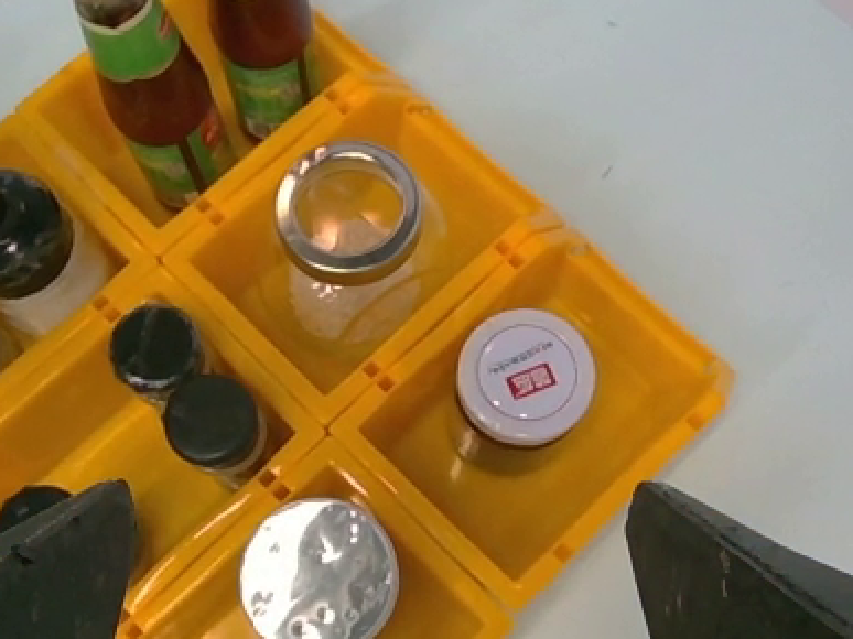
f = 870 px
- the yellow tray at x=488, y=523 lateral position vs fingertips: Right: 5.5 cm.
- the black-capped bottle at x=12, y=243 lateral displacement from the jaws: Left: 16.7 cm.
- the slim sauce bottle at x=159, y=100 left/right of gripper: Left.
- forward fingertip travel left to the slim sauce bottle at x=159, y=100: 28.4 cm.
